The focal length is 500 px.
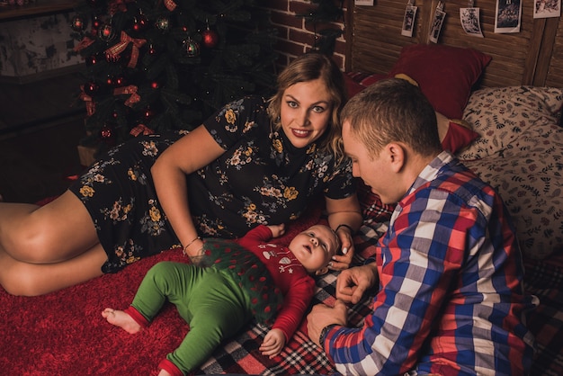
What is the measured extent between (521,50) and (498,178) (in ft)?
2.75

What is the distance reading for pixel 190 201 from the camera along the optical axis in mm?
2041

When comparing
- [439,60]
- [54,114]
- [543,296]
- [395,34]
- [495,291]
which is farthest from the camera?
[54,114]

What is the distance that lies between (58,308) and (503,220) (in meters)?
1.48

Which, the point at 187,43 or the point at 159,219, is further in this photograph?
the point at 187,43

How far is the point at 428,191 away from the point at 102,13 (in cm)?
257

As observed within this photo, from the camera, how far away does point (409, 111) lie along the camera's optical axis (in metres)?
1.15

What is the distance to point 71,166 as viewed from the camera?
3.42 meters

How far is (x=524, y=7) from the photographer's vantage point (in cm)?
228

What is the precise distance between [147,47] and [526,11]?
1.98 m

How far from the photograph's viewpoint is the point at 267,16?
3.24 metres

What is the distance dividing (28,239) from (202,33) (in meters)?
1.59

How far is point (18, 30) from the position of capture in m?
4.83

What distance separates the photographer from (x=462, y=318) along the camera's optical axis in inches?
44.1

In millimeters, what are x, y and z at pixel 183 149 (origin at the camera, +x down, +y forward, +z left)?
(-148, 1921, 381)

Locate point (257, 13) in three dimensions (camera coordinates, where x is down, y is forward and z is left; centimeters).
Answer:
(-113, 323, 16)

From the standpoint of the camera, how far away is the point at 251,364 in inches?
59.8

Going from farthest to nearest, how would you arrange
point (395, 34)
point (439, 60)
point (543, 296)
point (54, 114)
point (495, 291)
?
point (54, 114), point (395, 34), point (439, 60), point (543, 296), point (495, 291)

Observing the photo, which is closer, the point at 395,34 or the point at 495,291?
the point at 495,291

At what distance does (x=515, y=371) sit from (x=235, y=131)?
1.23 m

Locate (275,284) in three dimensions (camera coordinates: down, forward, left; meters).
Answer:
(0.33, 1.69, 0.02)

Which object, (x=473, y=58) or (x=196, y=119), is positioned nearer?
(x=473, y=58)

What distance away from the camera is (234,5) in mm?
2869
